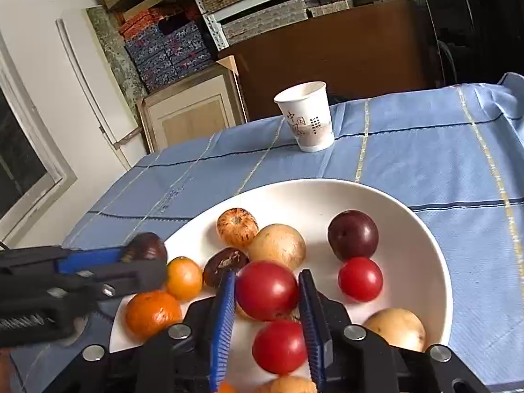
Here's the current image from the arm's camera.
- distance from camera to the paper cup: 36 centimeters
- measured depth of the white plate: 18 centimeters
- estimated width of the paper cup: 6 centimeters
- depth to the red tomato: 11 centimeters
